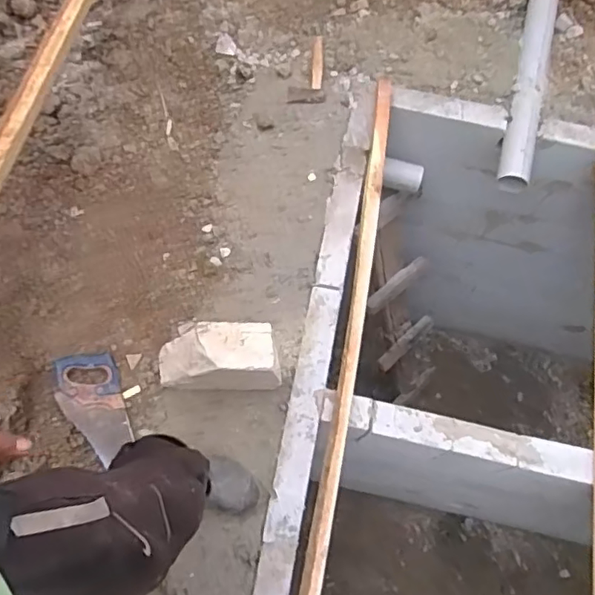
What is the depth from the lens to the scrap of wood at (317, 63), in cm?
164.0
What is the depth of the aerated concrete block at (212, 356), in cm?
121.9
